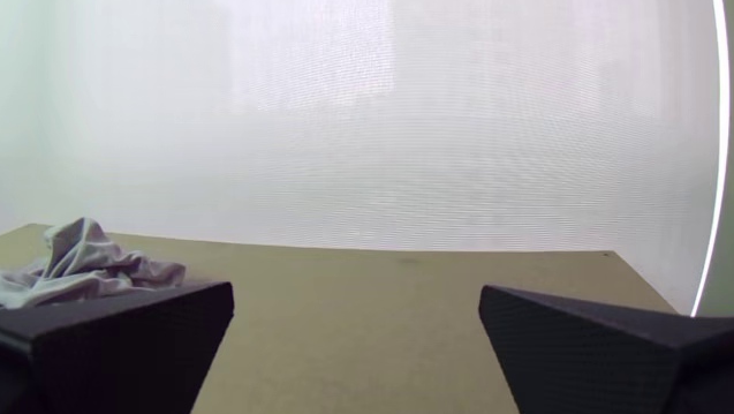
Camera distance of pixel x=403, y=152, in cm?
Looks like 57.9 centimetres.
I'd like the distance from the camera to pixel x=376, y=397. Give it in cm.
It's 27.3 centimetres away.
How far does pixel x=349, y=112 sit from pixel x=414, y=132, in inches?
approx 3.9 inches
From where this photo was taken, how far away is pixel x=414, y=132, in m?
I'd estimate 0.570 metres.
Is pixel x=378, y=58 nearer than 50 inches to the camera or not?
yes
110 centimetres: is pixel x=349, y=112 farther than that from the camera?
no
